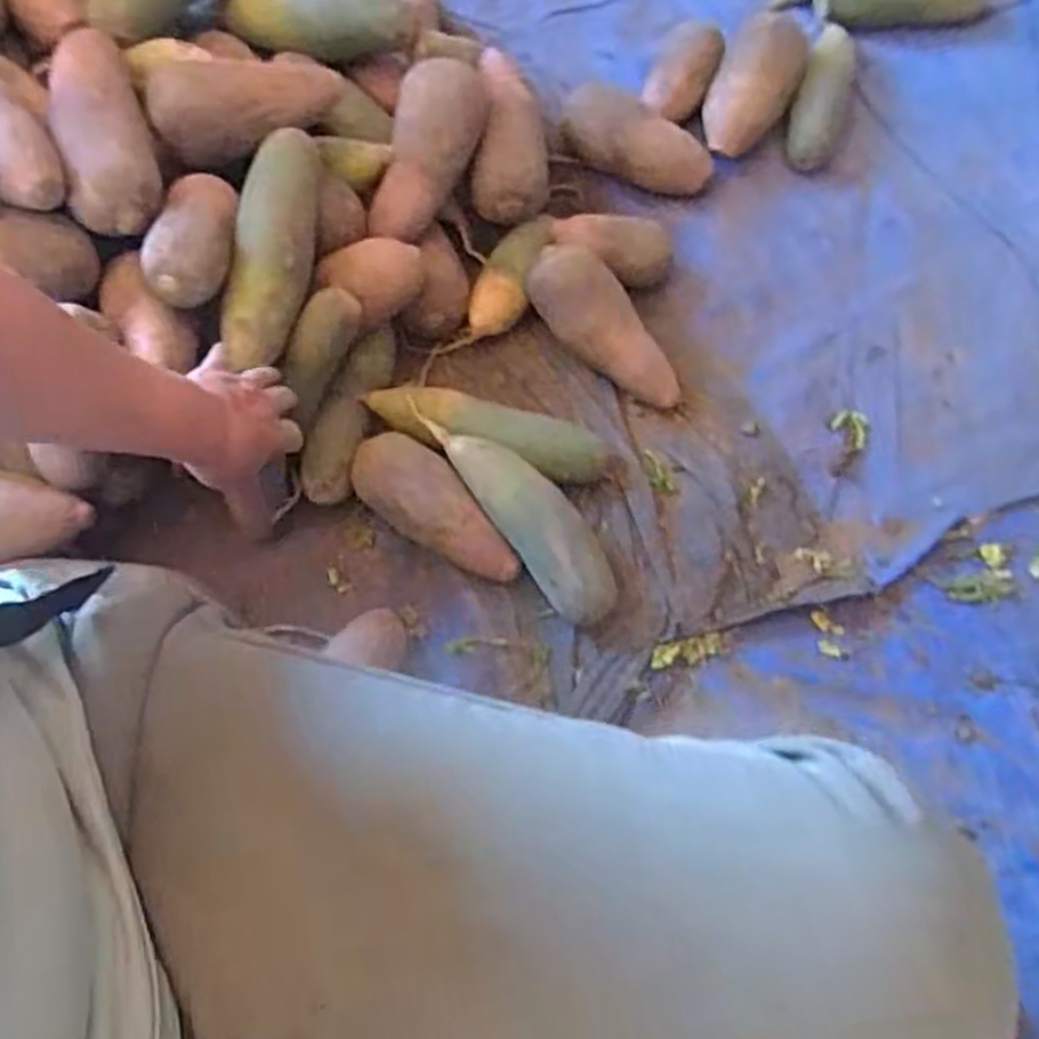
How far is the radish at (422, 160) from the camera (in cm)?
76.9
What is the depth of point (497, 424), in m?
0.73
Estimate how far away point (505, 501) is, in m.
0.69
